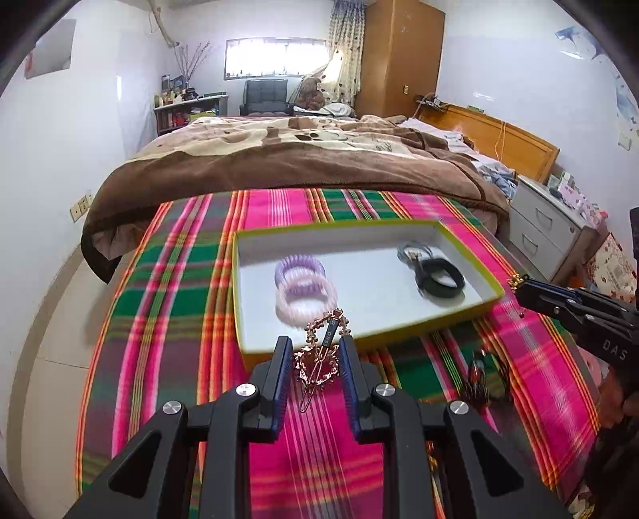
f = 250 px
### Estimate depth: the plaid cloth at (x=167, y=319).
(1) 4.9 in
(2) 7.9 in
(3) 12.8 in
2

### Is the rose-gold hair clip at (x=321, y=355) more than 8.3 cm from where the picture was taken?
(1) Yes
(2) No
1

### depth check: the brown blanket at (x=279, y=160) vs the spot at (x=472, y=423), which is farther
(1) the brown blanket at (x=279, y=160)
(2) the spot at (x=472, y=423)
1

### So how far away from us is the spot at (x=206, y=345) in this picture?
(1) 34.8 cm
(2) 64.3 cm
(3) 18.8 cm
3

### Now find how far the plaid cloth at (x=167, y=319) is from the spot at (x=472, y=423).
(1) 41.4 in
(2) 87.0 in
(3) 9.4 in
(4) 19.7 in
3

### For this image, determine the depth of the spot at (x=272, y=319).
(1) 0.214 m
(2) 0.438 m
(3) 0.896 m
1

